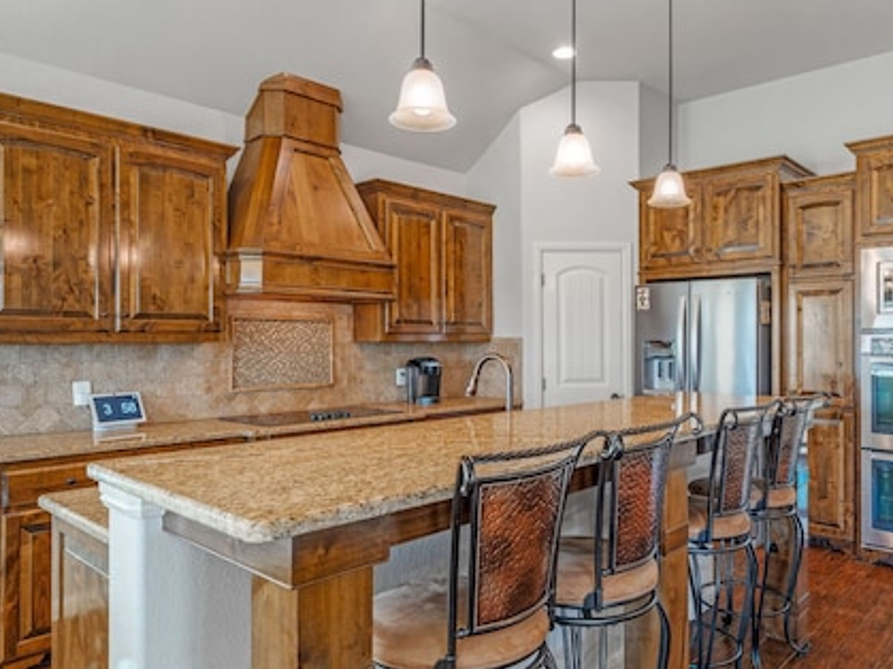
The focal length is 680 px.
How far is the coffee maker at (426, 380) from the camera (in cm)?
490.2
